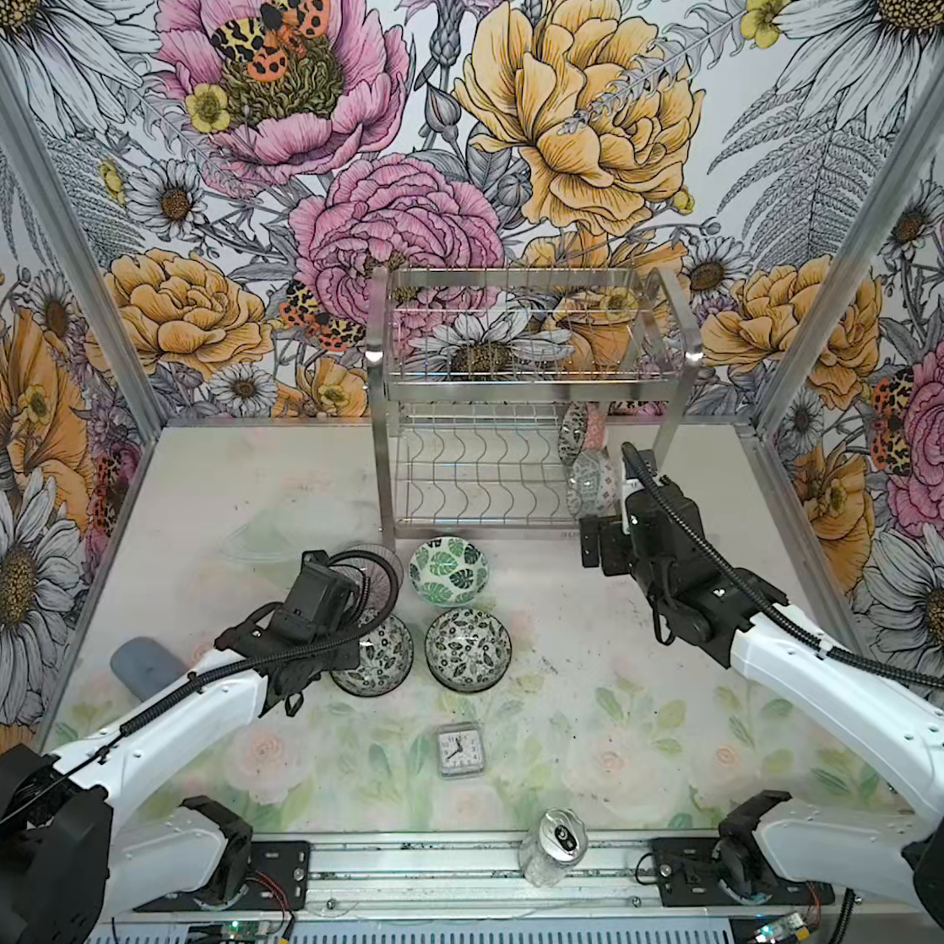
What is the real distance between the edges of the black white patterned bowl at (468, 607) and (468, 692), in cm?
11.4
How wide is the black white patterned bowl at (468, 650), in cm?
12.1
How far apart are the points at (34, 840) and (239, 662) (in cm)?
18.9
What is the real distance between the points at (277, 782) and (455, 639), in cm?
29.4
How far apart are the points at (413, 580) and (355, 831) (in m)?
0.334
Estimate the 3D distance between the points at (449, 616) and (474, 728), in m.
0.148
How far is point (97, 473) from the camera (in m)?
1.068
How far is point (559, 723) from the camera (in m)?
0.873
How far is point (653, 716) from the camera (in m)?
0.881
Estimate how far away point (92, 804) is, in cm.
42.1
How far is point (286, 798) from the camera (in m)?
0.809
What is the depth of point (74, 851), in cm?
40.4
